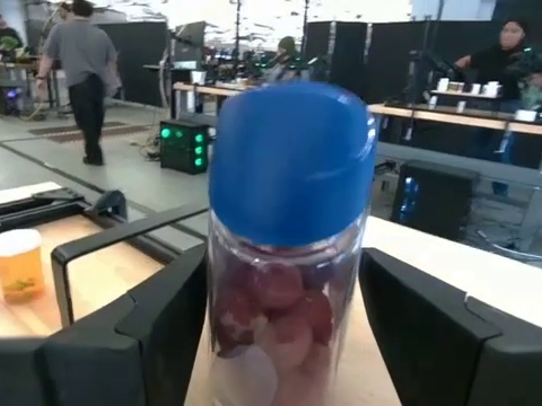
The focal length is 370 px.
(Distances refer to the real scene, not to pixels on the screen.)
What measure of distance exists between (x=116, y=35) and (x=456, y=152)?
4495 mm

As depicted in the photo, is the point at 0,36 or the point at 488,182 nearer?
the point at 488,182

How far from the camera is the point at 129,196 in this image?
2855 millimetres

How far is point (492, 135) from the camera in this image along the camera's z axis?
2.492 m

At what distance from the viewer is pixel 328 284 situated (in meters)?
0.083

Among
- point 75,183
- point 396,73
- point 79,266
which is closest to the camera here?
point 79,266

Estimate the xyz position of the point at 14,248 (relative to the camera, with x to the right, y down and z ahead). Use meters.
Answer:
(-0.251, 0.045, 0.342)

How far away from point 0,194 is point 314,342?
712 millimetres

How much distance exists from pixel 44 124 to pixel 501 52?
5.130 m

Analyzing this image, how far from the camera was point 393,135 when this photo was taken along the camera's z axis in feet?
9.618

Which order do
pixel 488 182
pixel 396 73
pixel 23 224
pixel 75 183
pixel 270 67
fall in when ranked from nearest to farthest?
pixel 23 224
pixel 488 182
pixel 75 183
pixel 270 67
pixel 396 73

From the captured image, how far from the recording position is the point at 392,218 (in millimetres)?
2733

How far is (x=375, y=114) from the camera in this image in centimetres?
279.4

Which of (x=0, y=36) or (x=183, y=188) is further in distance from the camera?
(x=0, y=36)

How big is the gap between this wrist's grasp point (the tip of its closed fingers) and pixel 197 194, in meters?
2.979

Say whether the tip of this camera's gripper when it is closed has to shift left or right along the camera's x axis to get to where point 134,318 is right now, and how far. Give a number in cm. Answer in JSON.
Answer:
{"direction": "left", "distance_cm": 2.9}

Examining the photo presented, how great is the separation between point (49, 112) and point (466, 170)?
5326 millimetres

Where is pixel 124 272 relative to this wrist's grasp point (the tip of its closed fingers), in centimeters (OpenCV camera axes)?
(-18.1, 6.6, 32.1)

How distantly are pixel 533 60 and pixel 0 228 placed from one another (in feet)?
9.502

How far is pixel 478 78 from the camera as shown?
266.7 cm

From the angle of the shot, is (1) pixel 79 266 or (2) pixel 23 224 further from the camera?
(2) pixel 23 224

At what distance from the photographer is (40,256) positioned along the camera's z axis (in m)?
0.368

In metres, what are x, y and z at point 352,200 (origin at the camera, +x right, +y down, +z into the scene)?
(0.017, -0.001, 0.079)

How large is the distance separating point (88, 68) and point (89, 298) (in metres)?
3.243

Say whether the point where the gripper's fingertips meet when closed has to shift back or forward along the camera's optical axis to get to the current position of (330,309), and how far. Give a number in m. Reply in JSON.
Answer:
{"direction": "back", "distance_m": 0.025}

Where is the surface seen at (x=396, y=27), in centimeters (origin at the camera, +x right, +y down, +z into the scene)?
(135.4, -189.6, 397.5)

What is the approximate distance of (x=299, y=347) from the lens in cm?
8.4
